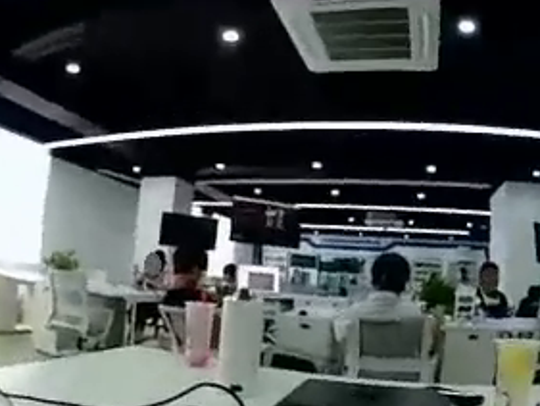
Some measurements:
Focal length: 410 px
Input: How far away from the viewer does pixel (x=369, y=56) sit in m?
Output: It's roughly 2.68 meters from the lens.
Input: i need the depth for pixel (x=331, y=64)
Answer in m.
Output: Maybe 2.86 meters.
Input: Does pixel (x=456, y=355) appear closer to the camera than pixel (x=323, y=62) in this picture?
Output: Yes
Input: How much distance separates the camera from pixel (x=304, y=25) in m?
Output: The depth is 2.42 meters.
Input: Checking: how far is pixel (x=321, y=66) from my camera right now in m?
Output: Approximately 2.89 meters.
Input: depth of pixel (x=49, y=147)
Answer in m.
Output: That's 5.36 meters.
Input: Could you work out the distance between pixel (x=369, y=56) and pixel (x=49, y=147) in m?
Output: My estimate is 4.78 meters.
